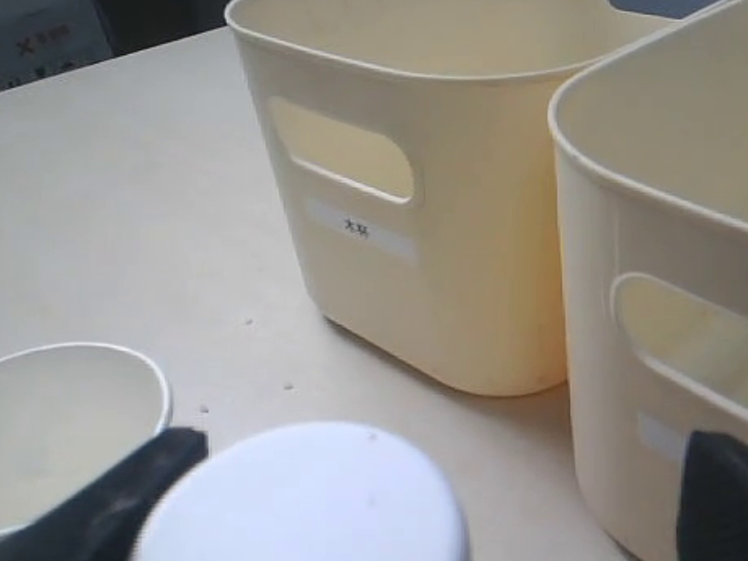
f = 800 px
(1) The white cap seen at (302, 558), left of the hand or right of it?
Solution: left
